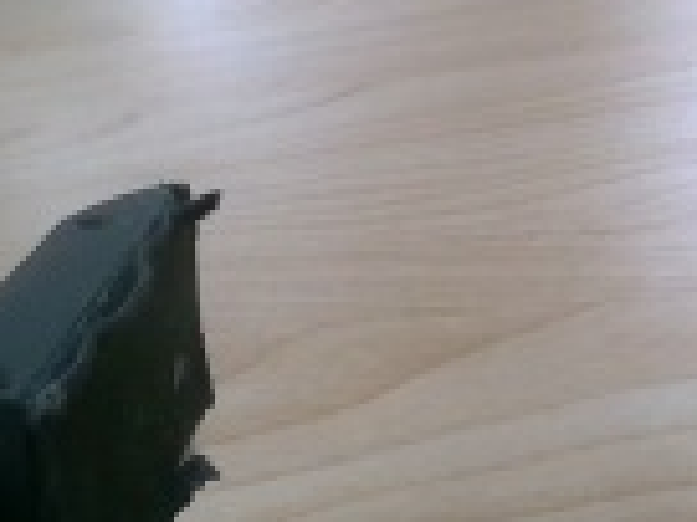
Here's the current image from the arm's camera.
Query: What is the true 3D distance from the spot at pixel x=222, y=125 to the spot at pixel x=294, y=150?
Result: 2.9 cm
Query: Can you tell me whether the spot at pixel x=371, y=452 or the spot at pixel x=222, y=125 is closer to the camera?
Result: the spot at pixel x=371, y=452
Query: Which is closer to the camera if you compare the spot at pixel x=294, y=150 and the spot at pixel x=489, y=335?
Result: the spot at pixel x=489, y=335
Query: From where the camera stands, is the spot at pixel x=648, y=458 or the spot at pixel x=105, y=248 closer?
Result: the spot at pixel x=105, y=248
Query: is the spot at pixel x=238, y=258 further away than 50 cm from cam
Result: no
